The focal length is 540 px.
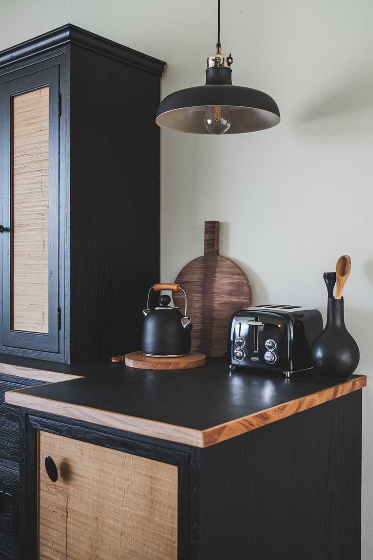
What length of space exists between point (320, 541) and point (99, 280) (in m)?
1.14

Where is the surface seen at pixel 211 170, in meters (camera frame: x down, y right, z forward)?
(-0.44, 0.10, 2.13)

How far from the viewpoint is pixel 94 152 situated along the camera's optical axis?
2.00 m

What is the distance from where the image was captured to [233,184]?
206 centimetres

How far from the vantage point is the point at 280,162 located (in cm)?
193

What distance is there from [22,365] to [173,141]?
1.09m

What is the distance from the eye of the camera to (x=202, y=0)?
213cm

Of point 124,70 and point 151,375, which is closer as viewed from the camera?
point 151,375

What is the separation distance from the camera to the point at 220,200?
210cm

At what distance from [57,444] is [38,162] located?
111cm

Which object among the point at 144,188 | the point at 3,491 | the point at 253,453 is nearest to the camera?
the point at 253,453

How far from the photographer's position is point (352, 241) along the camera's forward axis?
1.76 m

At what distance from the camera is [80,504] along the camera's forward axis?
130cm

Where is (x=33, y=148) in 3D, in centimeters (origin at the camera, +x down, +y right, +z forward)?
(-50, -59, 205)

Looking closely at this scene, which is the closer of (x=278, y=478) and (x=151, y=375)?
(x=278, y=478)

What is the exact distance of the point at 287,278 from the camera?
6.29 feet

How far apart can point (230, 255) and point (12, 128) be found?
1.00 meters

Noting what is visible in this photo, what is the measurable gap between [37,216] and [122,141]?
1.45 feet

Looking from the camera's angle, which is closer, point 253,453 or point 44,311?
point 253,453

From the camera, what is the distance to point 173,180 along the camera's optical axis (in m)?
2.26

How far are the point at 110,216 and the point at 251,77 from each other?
0.74 m

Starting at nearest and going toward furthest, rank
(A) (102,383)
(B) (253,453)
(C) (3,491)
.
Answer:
(B) (253,453), (A) (102,383), (C) (3,491)

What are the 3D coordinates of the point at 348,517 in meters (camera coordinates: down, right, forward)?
(0.72, 0.49, 1.62)
